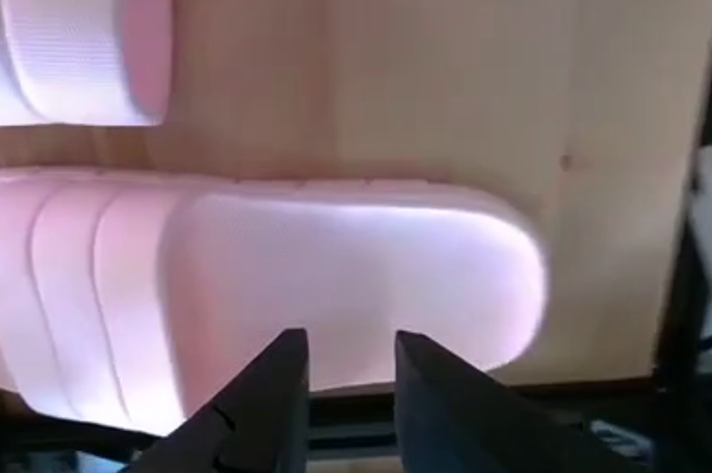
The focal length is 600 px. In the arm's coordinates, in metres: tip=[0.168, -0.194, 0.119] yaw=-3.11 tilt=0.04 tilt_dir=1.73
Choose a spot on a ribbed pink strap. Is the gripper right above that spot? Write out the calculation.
Ribbed pink strap: at (135, 224)
Going straight down, the gripper lands at: (332, 181)
Gap right in the image ≈ -0.063 m
Gap up in the image ≈ -0.002 m
Image right, in the arm's axes = (cos(yaw), sin(yaw)) = (cos(-3.11), sin(-3.11)) = (-1.000, -0.032)
Image up, in the arm's axes = (-sin(yaw), cos(yaw)) = (0.032, -1.000)
Move = gap right × image right + gap up × image up = -0.063 × (-1.000, -0.032) + (-0.002) × (0.032, -1.000) = (0.063, 0.004) m
Goal = tip + move = (0.168, -0.194) + (0.063, 0.004) = (0.231, -0.190) m
Length of the move = √(0.063² + 0.004²) = 0.063 m
Lined up (within 0.02 m)? 0.063 ≥ 0.02, so no
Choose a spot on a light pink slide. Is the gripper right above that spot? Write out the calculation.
Light pink slide: at (93, 287)
Going straight down, the gripper lands at: (332, 181)
Gap right in the image ≈ -0.079 m
Gap up in the image ≈ -0.022 m
Image right, in the arm's axes = (cos(yaw), sin(yaw)) = (cos(-3.11), sin(-3.11)) = (-1.000, -0.032)
Image up, in the arm's axes = (-sin(yaw), cos(yaw)) = (0.032, -1.000)
Move = gap right × image right + gap up × image up = -0.079 × (-1.000, -0.032) + (-0.022) × (0.032, -1.000) = (0.078, 0.025) m
Goal = tip + move = (0.168, -0.194) + (0.078, 0.025) = (0.246, -0.169) m
Length of the move = √(0.078² + 0.025²) = 0.082 m
Lined up (within 0.02 m)? 0.082 ≥ 0.02, so no
